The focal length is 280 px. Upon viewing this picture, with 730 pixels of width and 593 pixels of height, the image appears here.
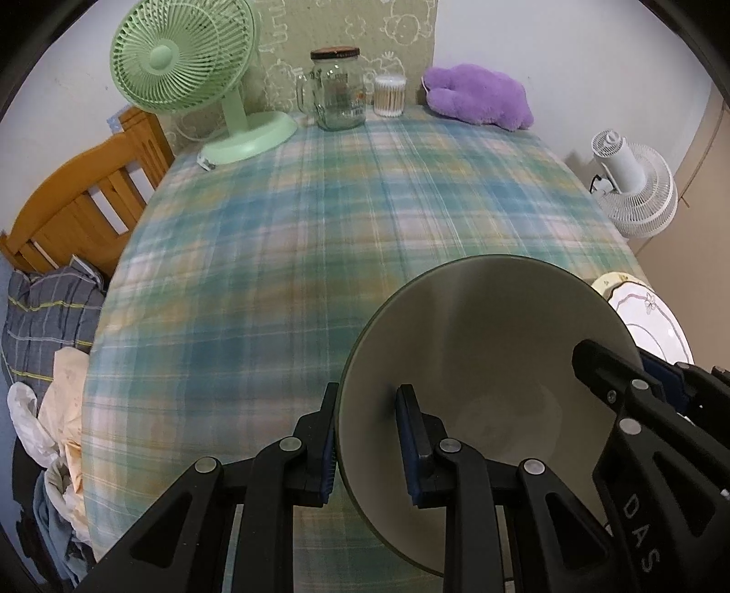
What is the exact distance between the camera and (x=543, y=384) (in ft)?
0.41

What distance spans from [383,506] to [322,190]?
0.982 feet

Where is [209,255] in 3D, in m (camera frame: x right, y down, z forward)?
(-0.162, -0.064, 0.248)

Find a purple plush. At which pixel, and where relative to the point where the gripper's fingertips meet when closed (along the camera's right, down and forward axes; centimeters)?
[479, 98], offset (19.9, -42.5, 22.5)

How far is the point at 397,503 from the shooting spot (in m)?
0.09

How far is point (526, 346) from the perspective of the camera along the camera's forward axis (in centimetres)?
12.6

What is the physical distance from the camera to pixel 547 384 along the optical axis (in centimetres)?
12.4

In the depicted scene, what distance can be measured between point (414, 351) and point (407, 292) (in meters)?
0.03

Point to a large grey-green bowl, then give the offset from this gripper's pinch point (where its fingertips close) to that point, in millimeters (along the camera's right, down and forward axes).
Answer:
[493,347], offset (63, -20, 1)

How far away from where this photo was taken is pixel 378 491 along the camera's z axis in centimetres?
8.6

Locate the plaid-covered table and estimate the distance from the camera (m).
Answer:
[320,237], 0.254 m

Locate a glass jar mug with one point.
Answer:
[340, 91]

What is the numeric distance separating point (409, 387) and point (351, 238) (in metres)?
0.18

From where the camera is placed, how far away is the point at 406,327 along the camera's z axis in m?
0.12

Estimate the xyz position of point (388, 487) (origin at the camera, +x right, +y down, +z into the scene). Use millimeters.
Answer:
(8, 66, 94)

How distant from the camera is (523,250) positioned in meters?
0.25

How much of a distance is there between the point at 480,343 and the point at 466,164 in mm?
304

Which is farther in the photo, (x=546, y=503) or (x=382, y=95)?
(x=382, y=95)

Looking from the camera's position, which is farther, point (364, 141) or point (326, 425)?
point (364, 141)

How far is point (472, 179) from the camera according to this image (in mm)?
306

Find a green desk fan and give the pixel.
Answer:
(192, 73)

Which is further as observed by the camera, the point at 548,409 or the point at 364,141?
the point at 364,141
